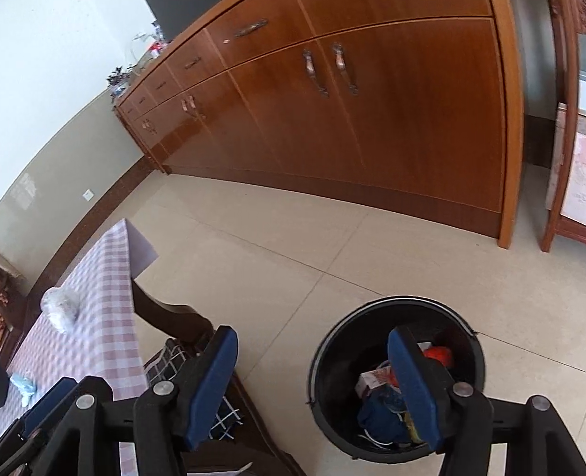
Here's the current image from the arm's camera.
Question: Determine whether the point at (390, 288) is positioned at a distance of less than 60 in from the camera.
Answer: yep

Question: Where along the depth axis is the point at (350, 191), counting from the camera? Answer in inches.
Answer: The camera is 36.0 in from the point at (350, 191).

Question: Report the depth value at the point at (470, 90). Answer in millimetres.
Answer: Maybe 408 mm.

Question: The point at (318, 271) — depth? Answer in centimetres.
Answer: Approximately 82.2 cm.

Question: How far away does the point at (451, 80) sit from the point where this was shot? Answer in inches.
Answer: It's 16.5 in away.

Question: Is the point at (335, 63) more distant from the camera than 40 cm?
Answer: yep

